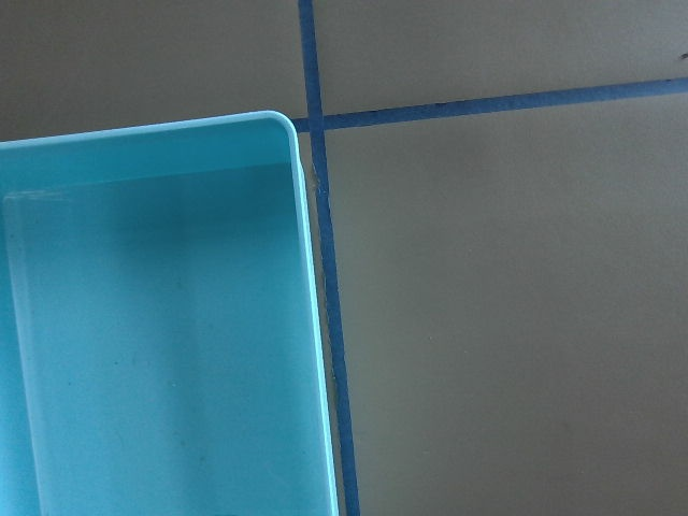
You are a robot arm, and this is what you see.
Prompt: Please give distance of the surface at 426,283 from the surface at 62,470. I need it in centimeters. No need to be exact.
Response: about 31 cm

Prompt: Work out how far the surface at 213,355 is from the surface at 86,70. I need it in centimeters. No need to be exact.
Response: about 23 cm

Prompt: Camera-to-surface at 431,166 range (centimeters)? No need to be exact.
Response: about 35 cm

